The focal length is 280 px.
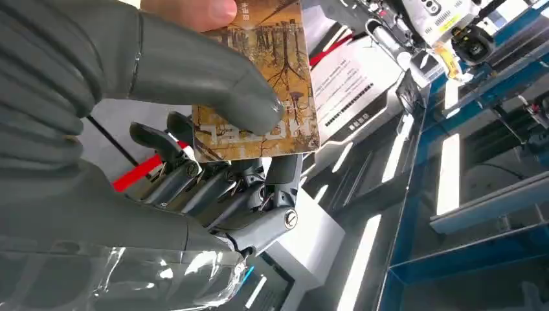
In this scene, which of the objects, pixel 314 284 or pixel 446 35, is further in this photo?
pixel 314 284

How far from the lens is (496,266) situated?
1751 mm

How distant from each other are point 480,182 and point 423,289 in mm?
1088

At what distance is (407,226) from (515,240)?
913 mm

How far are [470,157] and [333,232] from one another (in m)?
1.75

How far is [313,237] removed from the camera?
3.41m

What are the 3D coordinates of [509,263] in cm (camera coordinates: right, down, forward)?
(144.5, 65.5, 171.2)

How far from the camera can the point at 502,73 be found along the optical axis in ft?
9.82

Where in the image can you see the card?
[294, 78]

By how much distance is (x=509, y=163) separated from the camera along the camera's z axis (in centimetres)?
231.2

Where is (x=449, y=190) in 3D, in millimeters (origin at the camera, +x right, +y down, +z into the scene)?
(1514, 290, 2415)

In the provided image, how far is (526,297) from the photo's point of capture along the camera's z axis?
5.020 ft

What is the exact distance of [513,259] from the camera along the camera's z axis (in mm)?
1680

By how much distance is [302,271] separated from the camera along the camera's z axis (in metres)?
3.22

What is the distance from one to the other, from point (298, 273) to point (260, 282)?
482 mm

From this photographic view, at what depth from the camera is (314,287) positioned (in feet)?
10.54

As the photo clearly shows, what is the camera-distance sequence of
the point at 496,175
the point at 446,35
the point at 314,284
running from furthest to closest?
the point at 314,284
the point at 496,175
the point at 446,35

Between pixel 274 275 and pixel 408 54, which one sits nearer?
pixel 408 54
